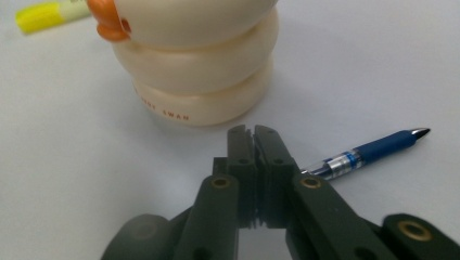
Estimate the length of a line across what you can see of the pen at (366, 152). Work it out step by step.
Actual span ≈ 1.1 cm
Edge pixels: (363, 145), (371, 163)
Span in pixels = √((371 − 363)² + (163 − 145)²) = 20 px
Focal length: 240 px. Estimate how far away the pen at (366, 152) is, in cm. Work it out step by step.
Distance = focal length × actual span / span in pixels = 240 × 1.1 / 20 = 13.2 cm
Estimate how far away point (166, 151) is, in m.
0.16
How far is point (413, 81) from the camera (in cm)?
18.1
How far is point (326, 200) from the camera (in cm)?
6.2
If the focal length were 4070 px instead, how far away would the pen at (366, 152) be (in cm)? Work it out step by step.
Distance = focal length × actual span / span in pixels = 4070 × 1.1 / 20 = 223.8 cm
